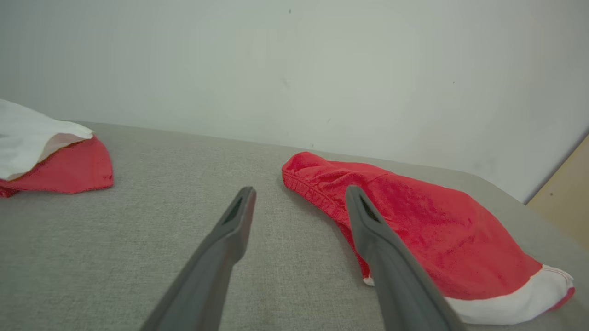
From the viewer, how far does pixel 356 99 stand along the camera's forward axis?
2.252 ft

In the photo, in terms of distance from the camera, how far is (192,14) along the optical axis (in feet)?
1.654

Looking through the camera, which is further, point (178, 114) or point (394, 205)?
point (178, 114)

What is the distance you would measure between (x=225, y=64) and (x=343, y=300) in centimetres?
56.3

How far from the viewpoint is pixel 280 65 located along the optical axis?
1.953 feet

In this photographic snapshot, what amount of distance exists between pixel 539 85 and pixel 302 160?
1.069 meters

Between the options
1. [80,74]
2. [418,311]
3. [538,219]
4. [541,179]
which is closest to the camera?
[418,311]

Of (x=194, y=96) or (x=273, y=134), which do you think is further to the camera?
(x=273, y=134)

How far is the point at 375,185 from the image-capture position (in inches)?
9.93

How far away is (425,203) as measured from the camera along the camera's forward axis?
24.7 centimetres

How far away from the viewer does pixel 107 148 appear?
0.286 meters

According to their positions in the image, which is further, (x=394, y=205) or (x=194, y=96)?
(x=194, y=96)

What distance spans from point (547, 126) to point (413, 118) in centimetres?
68.8

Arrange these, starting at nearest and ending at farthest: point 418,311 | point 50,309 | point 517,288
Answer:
point 418,311 → point 50,309 → point 517,288

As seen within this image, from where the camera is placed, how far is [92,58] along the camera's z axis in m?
0.505

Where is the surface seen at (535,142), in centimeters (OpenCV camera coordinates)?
(105.3, -7.1, 94.6)

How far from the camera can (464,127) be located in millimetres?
820

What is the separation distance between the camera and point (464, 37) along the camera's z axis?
65.5cm

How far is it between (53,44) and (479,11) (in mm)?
1090

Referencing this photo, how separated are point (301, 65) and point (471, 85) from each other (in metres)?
0.587

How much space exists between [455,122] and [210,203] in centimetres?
88.7

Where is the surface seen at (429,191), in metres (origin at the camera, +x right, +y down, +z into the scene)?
(0.151, 0.037, 0.250)

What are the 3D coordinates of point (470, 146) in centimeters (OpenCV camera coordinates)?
(69.0, -4.9, 87.4)
